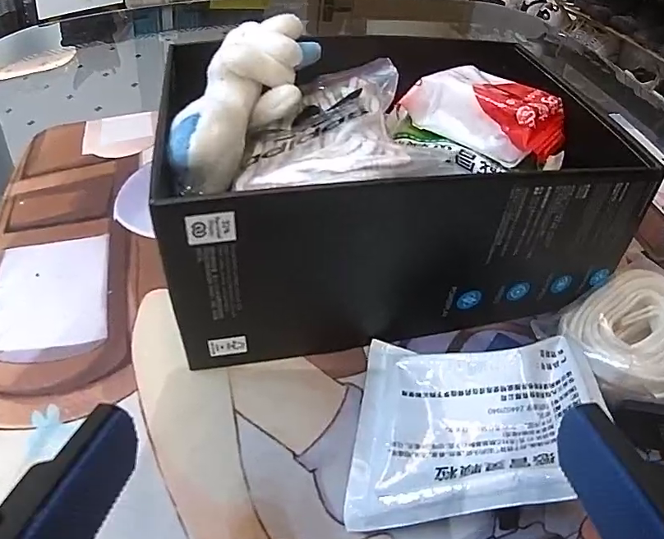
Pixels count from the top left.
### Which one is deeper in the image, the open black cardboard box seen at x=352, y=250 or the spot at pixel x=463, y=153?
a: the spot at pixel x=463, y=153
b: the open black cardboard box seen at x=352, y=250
a

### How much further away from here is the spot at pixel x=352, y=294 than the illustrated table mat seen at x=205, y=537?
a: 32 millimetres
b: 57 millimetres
a

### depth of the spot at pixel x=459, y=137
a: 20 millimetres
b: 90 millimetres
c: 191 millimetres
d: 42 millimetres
c

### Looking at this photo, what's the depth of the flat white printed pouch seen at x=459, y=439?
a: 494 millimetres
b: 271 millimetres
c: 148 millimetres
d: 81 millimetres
c

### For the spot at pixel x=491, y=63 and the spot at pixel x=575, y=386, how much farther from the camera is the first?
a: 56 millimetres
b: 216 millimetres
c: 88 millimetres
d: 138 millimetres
c

